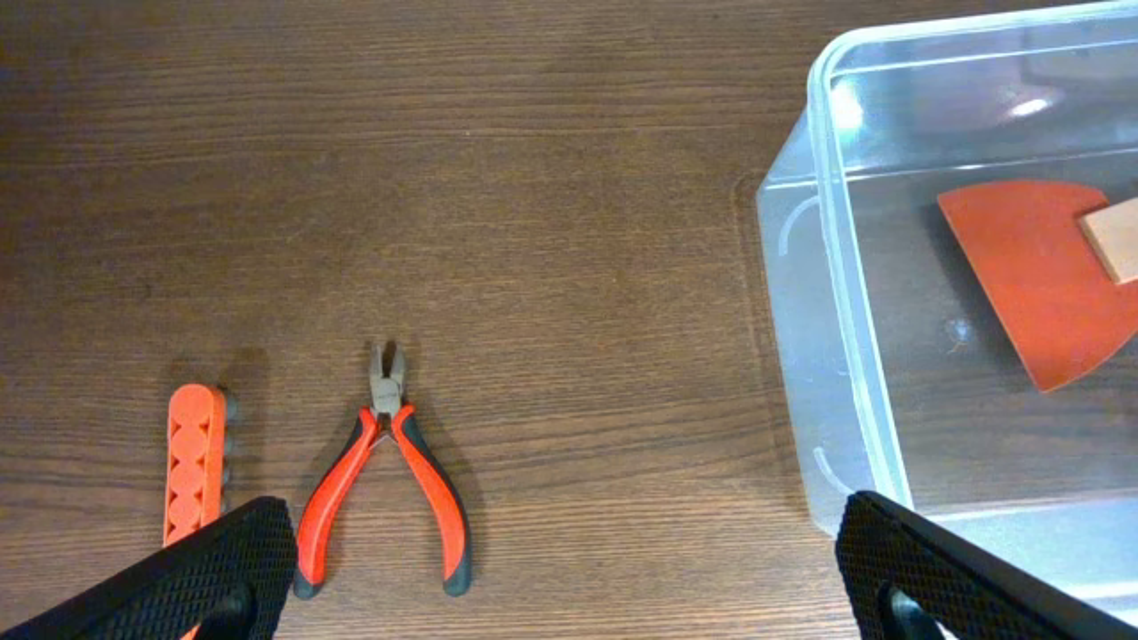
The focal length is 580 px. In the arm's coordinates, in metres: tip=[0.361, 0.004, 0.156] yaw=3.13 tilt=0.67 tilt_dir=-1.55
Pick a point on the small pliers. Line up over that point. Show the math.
Small pliers: pixel (326, 500)
Where the gripper would land: (578, 476)
Gap right in the image ≈ -0.108 m
Gap up in the image ≈ -0.011 m
Image right, in the arm's axes = (cos(yaw), sin(yaw)) = (cos(3.13), sin(3.13)) = (-1.000, 0.012)
Image up, in the arm's axes = (-sin(yaw), cos(yaw)) = (-0.012, -1.000)
Move = gap right × image right + gap up × image up = -0.108 × (-1.000, 0.012) + (-0.011) × (-0.012, -1.000) = (0.108, 0.010) m
New position = tip + move = (0.361, 0.004) + (0.108, 0.010) = (0.469, 0.014) m
Distance to move = √(0.108² + 0.010²) = 0.108 m
Lined up already (within 0.02 m)? 0.108 ≥ 0.02, so no
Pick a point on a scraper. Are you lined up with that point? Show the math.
Scraper: pixel (1049, 240)
Where the gripper would land: (578, 476)
Gap right in the image ≈ 0.219 m
Gap up in the image ≈ 0.109 m
Image right, in the arm's axes = (cos(yaw), sin(yaw)) = (cos(3.13), sin(3.13)) = (-1.000, 0.012)
Image up, in the arm's axes = (-sin(yaw), cos(yaw)) = (-0.012, -1.000)
Move = gap right × image right + gap up × image up = 0.219 × (-1.000, 0.012) + 0.109 × (-0.012, -1.000) = (-0.220, -0.106) m
New position = tip + move = (0.361, 0.004) + (-0.220, -0.106) = (0.141, -0.102) m
Distance to move = √((-0.220)² + (-0.106)²) = 0.244 m
Lined up (within 0.02 m)? 0.244 ≥ 0.02, so no
